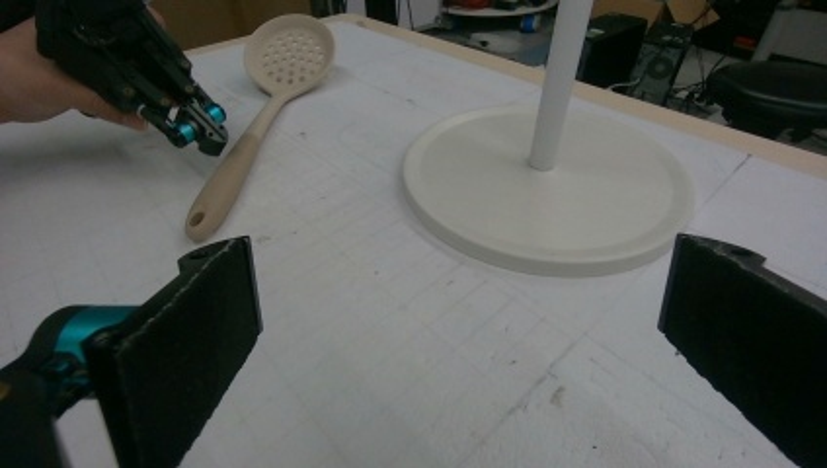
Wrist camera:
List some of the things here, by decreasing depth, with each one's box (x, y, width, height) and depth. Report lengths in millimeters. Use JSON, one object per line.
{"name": "black computer tower", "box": [626, 23, 68, 82], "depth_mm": 1602}
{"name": "black computer tower", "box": [577, 14, 71, 74], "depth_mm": 1594}
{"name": "black stool", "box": [706, 60, 121, 80], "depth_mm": 915}
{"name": "beige slotted spoon", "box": [185, 14, 150, 228], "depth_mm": 467}
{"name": "white round stand", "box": [404, 107, 290, 170], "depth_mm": 273}

